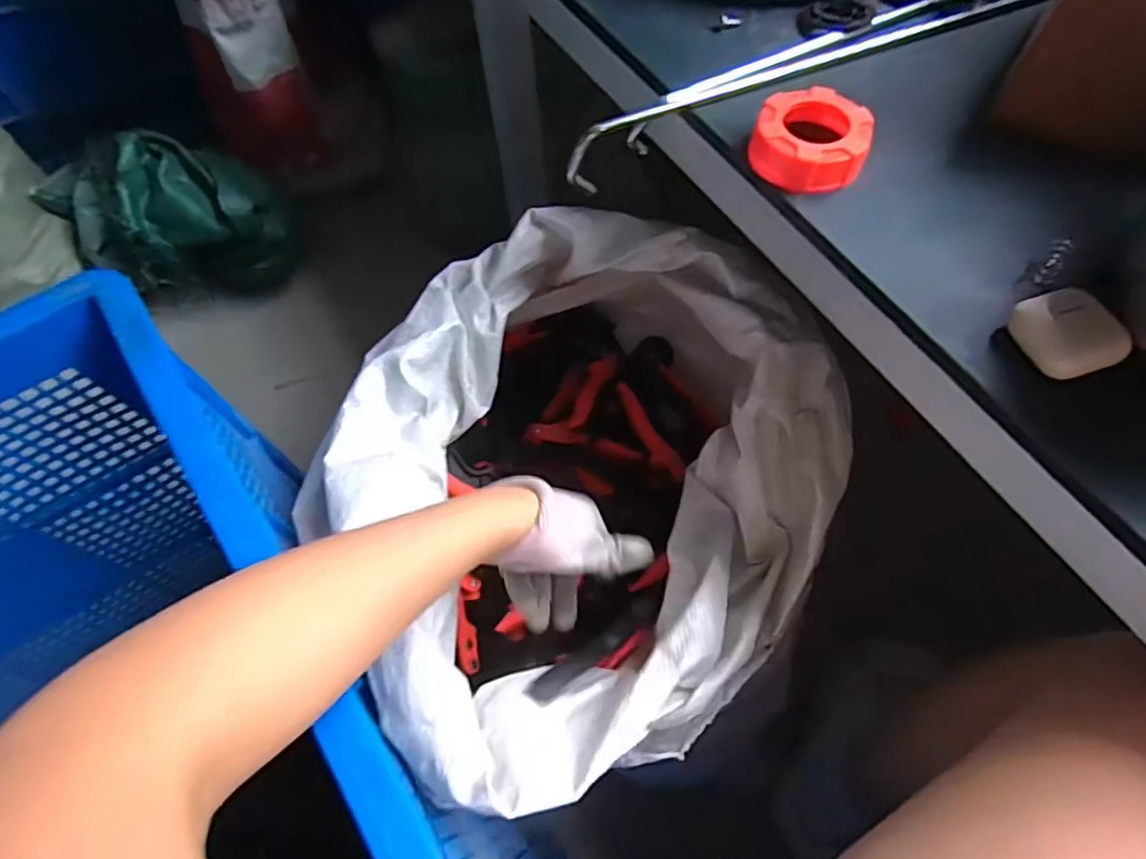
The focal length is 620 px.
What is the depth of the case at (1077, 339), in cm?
30.5
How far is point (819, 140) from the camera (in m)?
0.359
